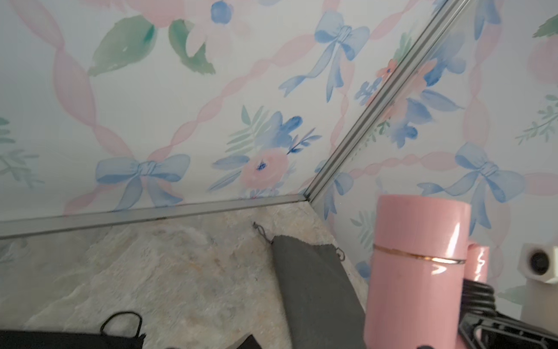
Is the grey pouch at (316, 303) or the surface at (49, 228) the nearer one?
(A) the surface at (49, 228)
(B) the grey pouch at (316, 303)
(A) the surface at (49, 228)
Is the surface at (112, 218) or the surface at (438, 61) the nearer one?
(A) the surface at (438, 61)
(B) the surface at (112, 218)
(B) the surface at (112, 218)
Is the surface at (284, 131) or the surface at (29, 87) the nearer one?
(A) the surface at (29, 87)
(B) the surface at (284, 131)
(A) the surface at (29, 87)
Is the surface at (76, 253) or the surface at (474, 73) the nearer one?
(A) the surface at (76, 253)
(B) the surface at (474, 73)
(A) the surface at (76, 253)
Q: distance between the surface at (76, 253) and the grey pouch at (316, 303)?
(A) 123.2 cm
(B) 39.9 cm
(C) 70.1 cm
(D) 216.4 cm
(B) 39.9 cm
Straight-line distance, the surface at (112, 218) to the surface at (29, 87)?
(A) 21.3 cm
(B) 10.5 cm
(A) 21.3 cm
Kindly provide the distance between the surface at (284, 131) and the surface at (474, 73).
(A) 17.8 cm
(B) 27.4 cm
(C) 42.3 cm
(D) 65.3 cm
(C) 42.3 cm
